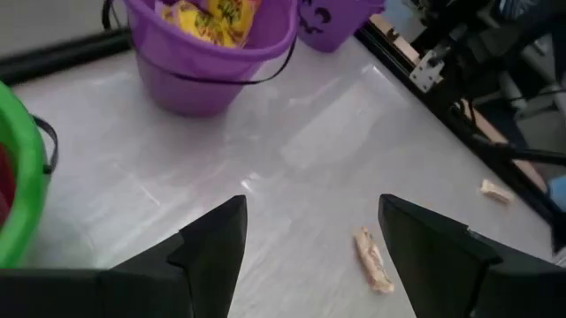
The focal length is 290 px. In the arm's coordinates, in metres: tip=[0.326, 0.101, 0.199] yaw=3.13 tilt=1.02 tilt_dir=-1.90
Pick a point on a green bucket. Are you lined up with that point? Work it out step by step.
Green bucket: at (20, 136)
Where the gripper would land if it went straight down: (196, 295)
Offset right in the image ≈ -0.120 m
Offset up in the image ≈ 0.040 m
Image right, in the arm's axes = (cos(yaw), sin(yaw)) = (cos(3.13), sin(3.13)) = (-1.000, 0.012)
Image up, in the arm's axes = (-sin(yaw), cos(yaw)) = (-0.012, -1.000)
Move = offset right × image right + offset up × image up = -0.120 × (-1.000, 0.012) + 0.040 × (-0.012, -1.000) = (0.120, -0.041) m
New position = tip + move = (0.326, 0.101) + (0.120, -0.041) = (0.446, 0.060) m
Distance to move = √(0.120² + (-0.041)²) = 0.127 m
Lined up (within 0.02 m)? 0.127 ≥ 0.02, so no
